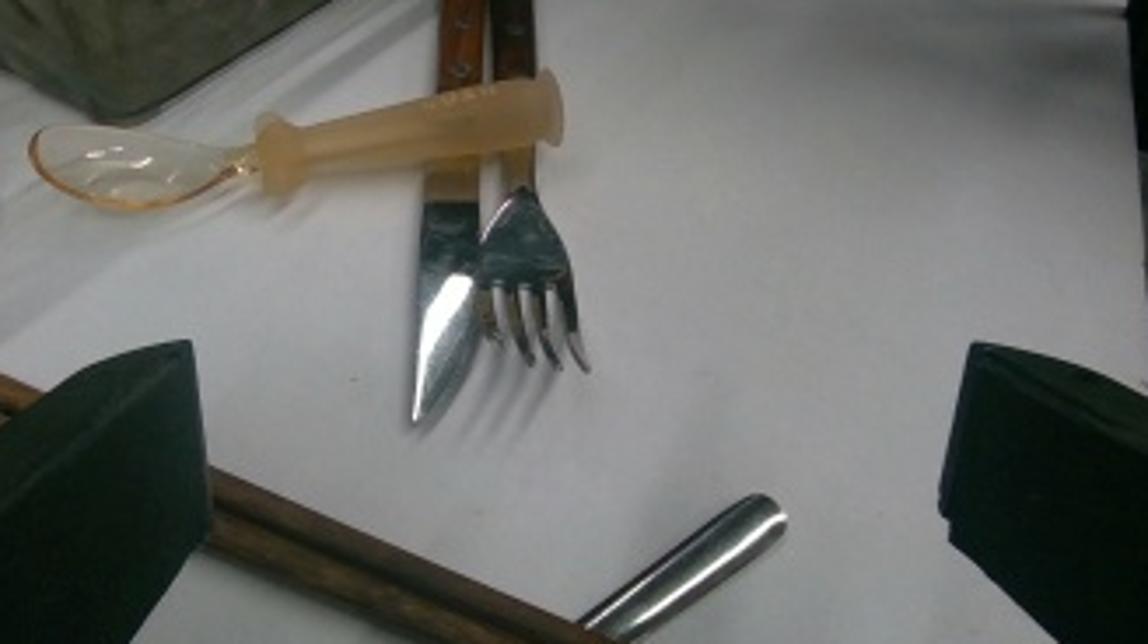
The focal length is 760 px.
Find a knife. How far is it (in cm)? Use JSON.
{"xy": [449, 323], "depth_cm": 17.0}
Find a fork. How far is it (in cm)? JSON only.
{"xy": [526, 274], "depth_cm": 18.3}
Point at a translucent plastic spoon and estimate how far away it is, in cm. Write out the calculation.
Position in the image: (131, 169)
Edge pixels: (42, 175), (560, 116)
Span in the image = √((560 − 42)² + (175 − 116)²) = 521 px
Actual span ≈ 12.6 cm
Distance from the camera = focal length × actual span / span in the image = 760 × 12.6 / 521 = 18.4 cm
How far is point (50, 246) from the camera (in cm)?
17.6
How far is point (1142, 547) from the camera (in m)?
0.062
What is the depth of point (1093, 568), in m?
0.066
